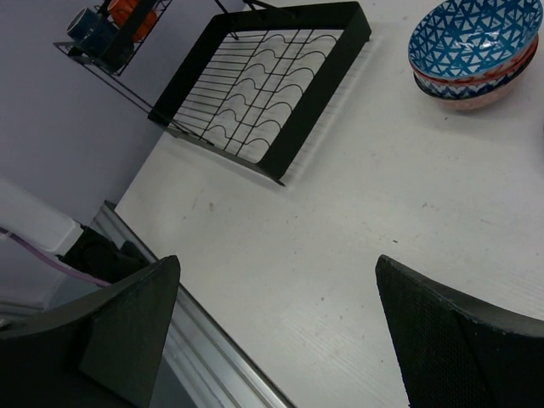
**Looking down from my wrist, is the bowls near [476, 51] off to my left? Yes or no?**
No.

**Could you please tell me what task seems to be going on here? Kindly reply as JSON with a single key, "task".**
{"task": "putting bowls into a dish rack"}

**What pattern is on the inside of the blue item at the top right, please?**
White triangles

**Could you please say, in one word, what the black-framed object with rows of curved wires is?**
Rack

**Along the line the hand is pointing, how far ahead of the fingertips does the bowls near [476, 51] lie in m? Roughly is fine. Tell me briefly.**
Estimated 0.29 metres.

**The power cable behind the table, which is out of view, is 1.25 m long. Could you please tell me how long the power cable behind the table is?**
The power cable is 1.25 m long.

